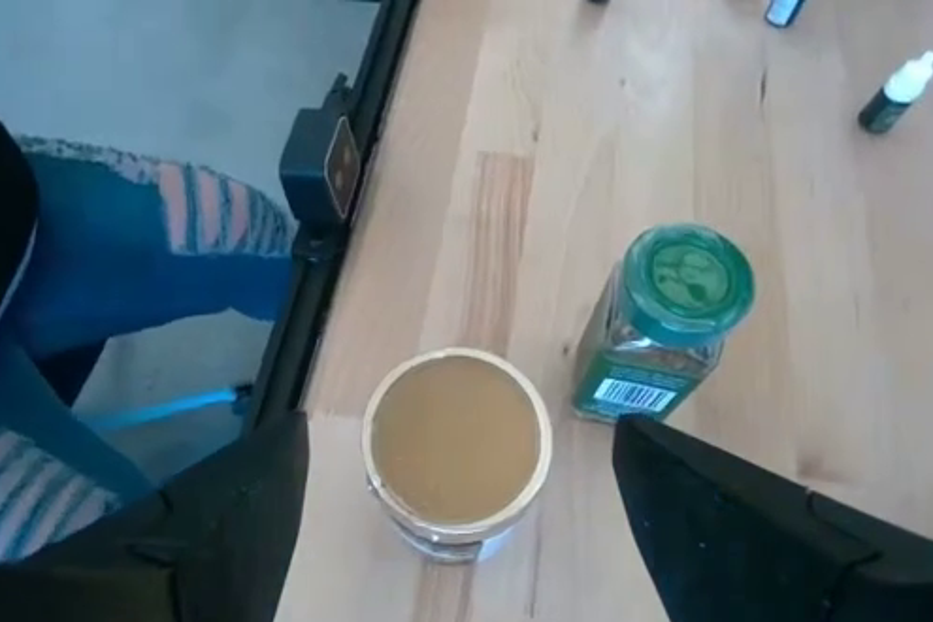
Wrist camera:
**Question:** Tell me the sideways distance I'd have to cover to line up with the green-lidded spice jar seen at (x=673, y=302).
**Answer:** right by 0.078 m

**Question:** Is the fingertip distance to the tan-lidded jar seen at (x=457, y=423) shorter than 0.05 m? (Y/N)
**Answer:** N

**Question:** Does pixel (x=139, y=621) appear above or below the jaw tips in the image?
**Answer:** below

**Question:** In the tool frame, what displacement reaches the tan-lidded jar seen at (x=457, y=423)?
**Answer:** right by 0.004 m, then down by 0.037 m, then forward by 0.073 m

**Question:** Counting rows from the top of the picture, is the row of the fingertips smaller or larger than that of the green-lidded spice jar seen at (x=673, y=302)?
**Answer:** larger

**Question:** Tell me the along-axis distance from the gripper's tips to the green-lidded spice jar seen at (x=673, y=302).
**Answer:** 0.100 m

